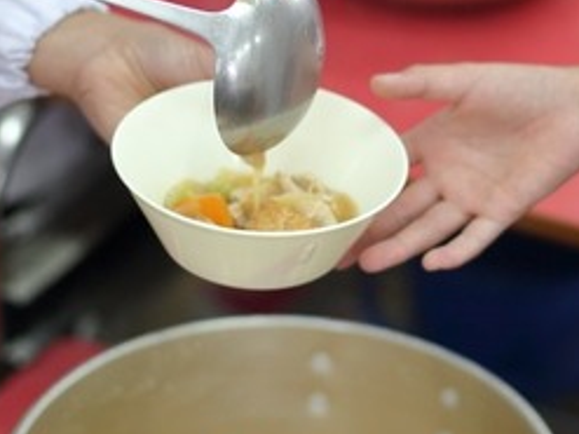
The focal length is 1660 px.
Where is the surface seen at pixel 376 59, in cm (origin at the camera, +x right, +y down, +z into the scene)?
(7, -13, 138)

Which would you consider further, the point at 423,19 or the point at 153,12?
the point at 423,19

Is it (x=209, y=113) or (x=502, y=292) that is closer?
(x=209, y=113)

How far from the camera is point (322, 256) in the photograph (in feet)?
2.93

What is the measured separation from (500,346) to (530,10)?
46 centimetres

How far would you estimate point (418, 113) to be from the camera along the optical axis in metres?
1.28

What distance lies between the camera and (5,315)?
161 cm

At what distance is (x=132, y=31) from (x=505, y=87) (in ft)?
0.82

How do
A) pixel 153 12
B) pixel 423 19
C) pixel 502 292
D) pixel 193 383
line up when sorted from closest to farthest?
1. pixel 153 12
2. pixel 193 383
3. pixel 423 19
4. pixel 502 292

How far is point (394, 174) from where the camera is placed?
0.95 m

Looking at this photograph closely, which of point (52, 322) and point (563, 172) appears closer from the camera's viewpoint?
point (563, 172)

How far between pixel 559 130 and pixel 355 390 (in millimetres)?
232

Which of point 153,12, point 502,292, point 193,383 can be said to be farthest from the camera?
point 502,292

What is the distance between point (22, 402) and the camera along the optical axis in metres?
1.26

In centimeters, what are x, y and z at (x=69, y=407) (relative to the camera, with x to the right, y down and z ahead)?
(-13, 12, 102)

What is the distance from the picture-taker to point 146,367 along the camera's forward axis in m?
1.07

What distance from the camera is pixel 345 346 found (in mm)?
1090

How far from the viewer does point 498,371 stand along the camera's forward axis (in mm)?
1819

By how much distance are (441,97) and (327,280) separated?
1186mm

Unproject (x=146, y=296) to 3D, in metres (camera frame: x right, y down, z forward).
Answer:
(-0.17, 0.09, 1.95)

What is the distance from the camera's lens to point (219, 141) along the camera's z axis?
1.00 meters

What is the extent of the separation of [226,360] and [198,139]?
0.58ft

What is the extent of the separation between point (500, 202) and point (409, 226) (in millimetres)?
57
